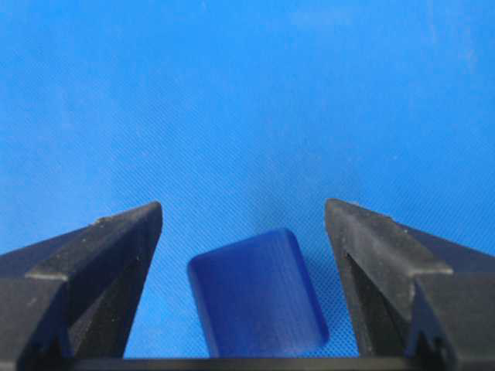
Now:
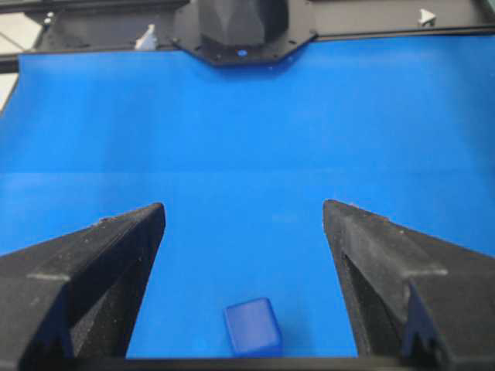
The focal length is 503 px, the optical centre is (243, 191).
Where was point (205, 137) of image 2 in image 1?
out of view
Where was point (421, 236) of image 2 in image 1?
on the gripper
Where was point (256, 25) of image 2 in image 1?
out of view
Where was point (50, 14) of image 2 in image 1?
out of view
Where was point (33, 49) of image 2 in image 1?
out of view
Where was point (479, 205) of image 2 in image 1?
out of view
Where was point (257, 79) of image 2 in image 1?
out of view
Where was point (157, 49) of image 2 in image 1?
out of view
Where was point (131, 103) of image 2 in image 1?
out of view
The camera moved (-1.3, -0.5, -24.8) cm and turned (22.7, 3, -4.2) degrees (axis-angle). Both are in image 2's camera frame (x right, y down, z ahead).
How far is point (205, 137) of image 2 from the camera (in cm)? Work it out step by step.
Same point in image 1: out of view, so can't triangulate
Estimated depth: about 57.9 cm
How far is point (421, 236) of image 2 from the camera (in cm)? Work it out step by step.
Same point in image 1: it moves with the camera, so can't triangulate
Estimated depth: about 11.8 cm
